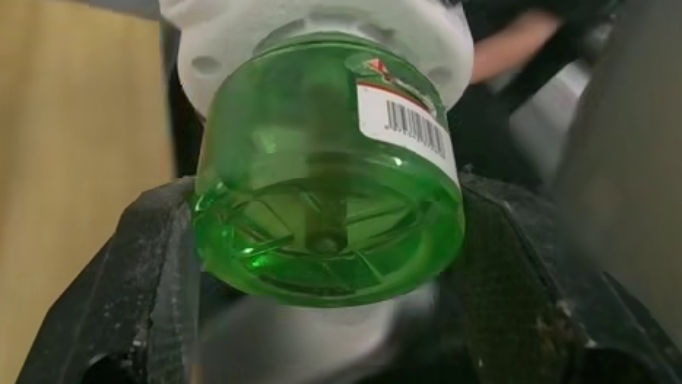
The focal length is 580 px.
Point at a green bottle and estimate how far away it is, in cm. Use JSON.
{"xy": [329, 192], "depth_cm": 8.0}
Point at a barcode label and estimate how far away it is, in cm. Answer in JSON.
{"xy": [390, 118], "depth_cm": 8.2}
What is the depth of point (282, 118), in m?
0.085
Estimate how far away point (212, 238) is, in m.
0.088
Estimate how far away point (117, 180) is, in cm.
39.0
